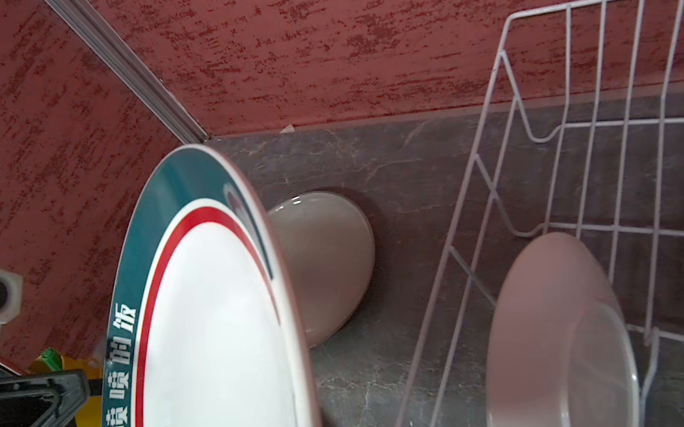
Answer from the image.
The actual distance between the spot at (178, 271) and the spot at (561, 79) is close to 47.1 cm.
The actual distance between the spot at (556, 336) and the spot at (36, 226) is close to 66.7 cm.
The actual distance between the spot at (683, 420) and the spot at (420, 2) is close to 41.1 cm.
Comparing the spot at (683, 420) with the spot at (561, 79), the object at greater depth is the spot at (561, 79).
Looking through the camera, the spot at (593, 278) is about 26.1 cm away.
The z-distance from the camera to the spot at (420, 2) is 45.1 cm.
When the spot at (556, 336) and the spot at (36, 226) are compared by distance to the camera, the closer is the spot at (556, 336).
